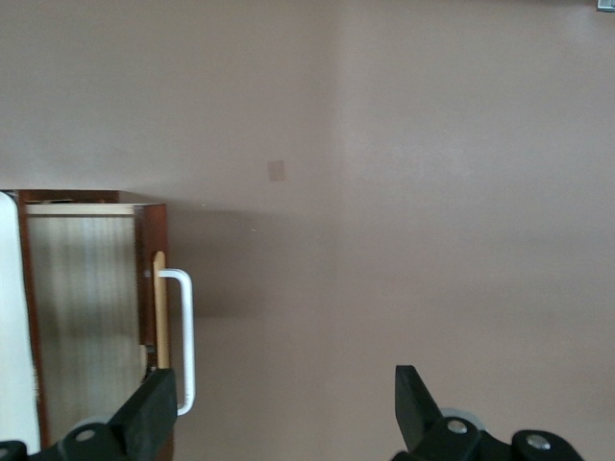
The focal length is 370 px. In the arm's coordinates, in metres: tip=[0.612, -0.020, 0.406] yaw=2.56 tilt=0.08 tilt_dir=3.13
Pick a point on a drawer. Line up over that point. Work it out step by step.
Drawer: at (86, 317)
Where the gripper would land: (283, 237)
Gap right in the image ≈ -0.227 m
Gap up in the image ≈ -0.070 m
Image right, in the arm's axes = (cos(yaw), sin(yaw)) = (cos(2.56), sin(2.56)) = (-0.836, 0.549)
Image up, in the arm's axes = (-sin(yaw), cos(yaw)) = (-0.549, -0.836)
Move = gap right · image right + gap up · image up = -0.227 · (-0.836, 0.549) + (-0.070) · (-0.549, -0.836) = (0.228, -0.066) m
New position = tip + move = (0.612, -0.020) + (0.228, -0.066) = (0.840, -0.086) m
Distance to move = √(0.228² + (-0.066)²) = 0.237 m
Lined up before the move (within 0.02 m)? 0.237 ≥ 0.02, so no
